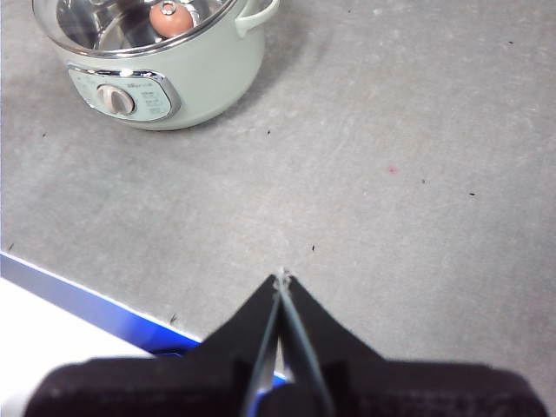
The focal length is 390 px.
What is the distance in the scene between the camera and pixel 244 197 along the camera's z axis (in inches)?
17.78

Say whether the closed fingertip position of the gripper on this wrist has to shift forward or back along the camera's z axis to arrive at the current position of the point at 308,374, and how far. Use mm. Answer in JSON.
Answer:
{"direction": "back", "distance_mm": 50}

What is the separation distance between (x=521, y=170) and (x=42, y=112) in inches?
23.73

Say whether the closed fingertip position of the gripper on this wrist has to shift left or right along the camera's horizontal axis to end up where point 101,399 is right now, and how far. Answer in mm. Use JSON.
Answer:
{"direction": "left", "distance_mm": 24}

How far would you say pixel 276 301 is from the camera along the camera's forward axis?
0.108 metres

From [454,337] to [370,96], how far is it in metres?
0.297

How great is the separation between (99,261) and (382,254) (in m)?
0.305

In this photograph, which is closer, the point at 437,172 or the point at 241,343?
the point at 241,343

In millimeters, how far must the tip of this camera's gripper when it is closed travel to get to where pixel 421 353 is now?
284

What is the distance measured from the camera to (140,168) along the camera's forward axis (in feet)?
1.572

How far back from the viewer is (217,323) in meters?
0.392

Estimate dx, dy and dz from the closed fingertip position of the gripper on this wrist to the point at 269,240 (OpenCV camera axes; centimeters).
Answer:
(-1.6, 1.0, 29.3)

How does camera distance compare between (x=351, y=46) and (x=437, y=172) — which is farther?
(x=351, y=46)

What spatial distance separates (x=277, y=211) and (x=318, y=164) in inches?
3.01

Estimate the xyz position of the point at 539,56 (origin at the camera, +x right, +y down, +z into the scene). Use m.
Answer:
(0.326, -0.193, 0.503)

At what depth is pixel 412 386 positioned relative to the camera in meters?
0.054

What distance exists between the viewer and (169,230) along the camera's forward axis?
0.440m

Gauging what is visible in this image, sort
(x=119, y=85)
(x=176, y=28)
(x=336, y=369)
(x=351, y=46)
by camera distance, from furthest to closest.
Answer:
(x=351, y=46) → (x=176, y=28) → (x=119, y=85) → (x=336, y=369)

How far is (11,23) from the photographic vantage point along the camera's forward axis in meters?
0.617

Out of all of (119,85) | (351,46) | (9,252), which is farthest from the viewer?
(351,46)

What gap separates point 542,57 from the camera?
50.1 cm

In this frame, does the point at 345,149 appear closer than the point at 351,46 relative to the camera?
Yes

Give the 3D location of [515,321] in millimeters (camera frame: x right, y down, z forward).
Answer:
(216, 107, 368)

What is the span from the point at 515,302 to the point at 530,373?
2.47 inches

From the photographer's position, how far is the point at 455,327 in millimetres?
370

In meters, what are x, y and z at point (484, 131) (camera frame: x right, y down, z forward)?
(0.233, -0.089, 0.461)

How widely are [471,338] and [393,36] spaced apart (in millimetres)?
396
